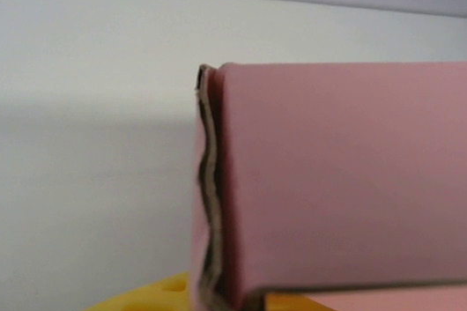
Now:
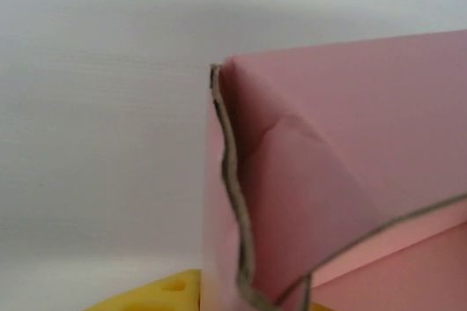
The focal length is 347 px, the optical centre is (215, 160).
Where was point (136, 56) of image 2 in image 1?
[111, 169]
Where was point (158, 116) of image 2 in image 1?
[134, 215]
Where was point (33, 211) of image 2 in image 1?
out of view
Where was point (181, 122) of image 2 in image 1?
[155, 217]
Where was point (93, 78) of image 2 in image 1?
[77, 193]
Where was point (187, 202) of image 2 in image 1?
hidden
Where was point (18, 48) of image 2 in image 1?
[13, 180]
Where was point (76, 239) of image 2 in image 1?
out of view
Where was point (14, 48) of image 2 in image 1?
[11, 180]
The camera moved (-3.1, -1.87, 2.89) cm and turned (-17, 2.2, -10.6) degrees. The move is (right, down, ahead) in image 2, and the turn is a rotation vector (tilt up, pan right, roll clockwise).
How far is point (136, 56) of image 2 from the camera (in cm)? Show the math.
Match in image 1: (111, 169)
Lens distortion: small
Without the rotation = (111, 169) rotated by (17, -2.2, 10.6) degrees = (101, 41)
Disparity in x = 101 - 136 = -35 px
Pixels from centre = 101 - 215 = -114 px
Depth = (focal length · move right - pixels from centre · move ahead) / disparity = (347 · (-3.1) - (-114) · 2.89) / (-35) = (-1075.7 - (-329.46)) / (-35) = -746.24 / (-35) = 21.3 cm
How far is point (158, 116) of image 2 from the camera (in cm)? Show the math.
Match in image 1: (134, 215)
Lens distortion: small
Without the rotation = (134, 215) rotated by (17, -2.2, 10.6) degrees = (120, 94)
Disparity in x = 120 - 158 = -38 px
Pixels from centre = 120 - 215 = -95 px
Depth = (focal length · move right - pixels from centre · move ahead) / disparity = (347 · (-3.1) - (-95) · 2.89) / (-38) = (-1075.7 - (-274.55)) / (-38) = -801.15 / (-38) = 21.1 cm
